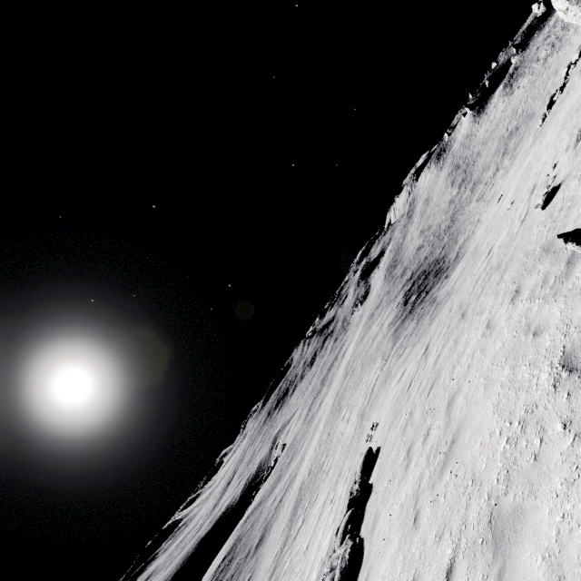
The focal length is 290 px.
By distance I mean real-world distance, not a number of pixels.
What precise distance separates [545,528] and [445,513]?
2370mm

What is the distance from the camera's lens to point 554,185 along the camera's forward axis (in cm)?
869

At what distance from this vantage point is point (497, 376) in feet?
17.8

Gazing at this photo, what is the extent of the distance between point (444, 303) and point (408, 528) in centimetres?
1496

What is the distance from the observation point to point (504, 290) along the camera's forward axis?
25.5 feet

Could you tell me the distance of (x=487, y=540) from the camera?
3.45 meters

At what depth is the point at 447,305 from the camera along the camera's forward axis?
16.7m

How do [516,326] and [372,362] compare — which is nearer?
[516,326]

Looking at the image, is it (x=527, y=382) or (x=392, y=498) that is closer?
(x=527, y=382)

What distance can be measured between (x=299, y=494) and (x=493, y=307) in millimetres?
38898

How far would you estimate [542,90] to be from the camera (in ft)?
134

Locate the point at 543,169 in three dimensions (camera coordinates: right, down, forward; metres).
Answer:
(10.24, -4.91, 11.77)

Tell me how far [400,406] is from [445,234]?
43986 millimetres

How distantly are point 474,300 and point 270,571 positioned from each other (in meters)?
35.8

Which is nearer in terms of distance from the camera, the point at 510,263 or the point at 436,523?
the point at 436,523

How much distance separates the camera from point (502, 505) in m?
3.49

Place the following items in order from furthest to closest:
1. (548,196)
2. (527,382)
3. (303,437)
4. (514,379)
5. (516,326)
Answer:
(303,437)
(548,196)
(516,326)
(514,379)
(527,382)

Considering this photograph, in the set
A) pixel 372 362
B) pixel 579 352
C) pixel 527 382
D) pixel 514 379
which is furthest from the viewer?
pixel 372 362

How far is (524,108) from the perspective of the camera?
4616cm

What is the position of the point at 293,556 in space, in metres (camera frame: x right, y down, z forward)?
(0.27, 22.82, 24.97)

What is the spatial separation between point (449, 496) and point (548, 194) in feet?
27.2

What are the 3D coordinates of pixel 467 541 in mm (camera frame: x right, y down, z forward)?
(2316, 3293, 3811)

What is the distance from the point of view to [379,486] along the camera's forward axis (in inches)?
375
